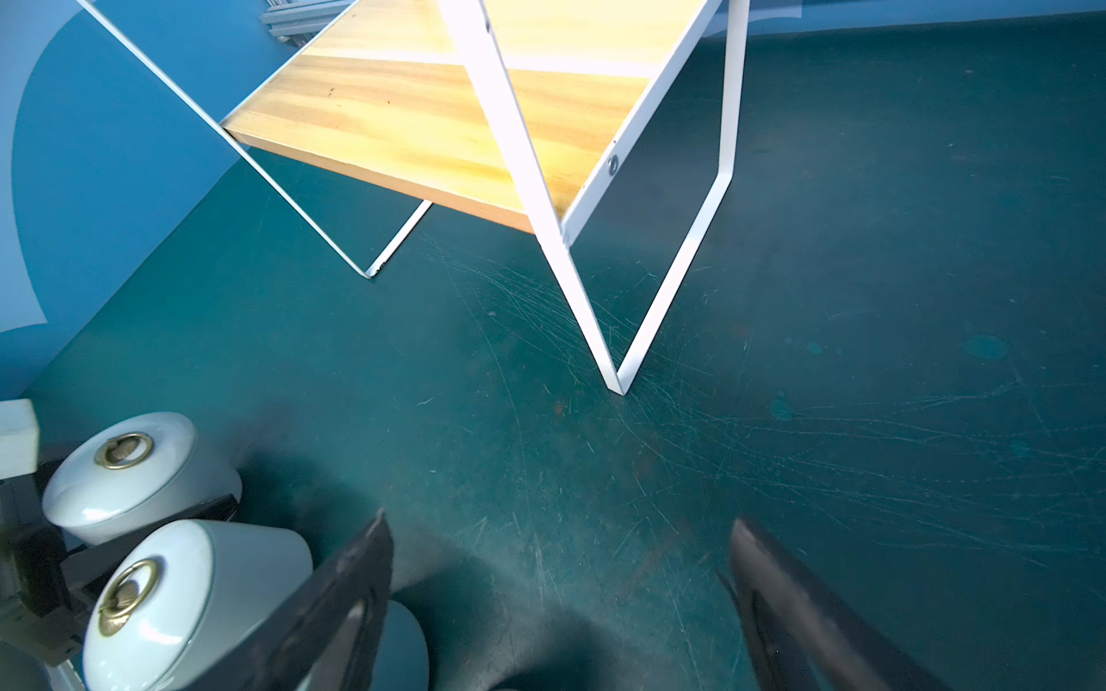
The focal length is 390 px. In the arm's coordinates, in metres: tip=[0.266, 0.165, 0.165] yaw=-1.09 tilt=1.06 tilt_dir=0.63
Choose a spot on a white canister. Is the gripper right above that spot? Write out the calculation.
White canister: at (144, 471)
Spot straight below the gripper: (623, 581)
Error right in the picture ≈ -0.293 m
Error up in the picture ≈ 0.053 m
Picture right, in the arm's axes = (cos(yaw), sin(yaw)) = (cos(-1.09), sin(-1.09)) = (0.462, -0.887)
Picture up, in the arm's axes = (-sin(yaw), cos(yaw)) = (0.887, 0.462)
Move = error right * picture right + error up * picture up = -0.293 * (0.462, -0.887) + 0.053 * (0.887, 0.462) = (-0.088, 0.284) m
Target = tip + move = (0.266, 0.165) + (-0.088, 0.284) = (0.178, 0.449) m
Length of the move = sqrt((-0.088)^2 + 0.284^2) = 0.297 m
Lined up (within 0.02 m)? 0.297 >= 0.02, so no
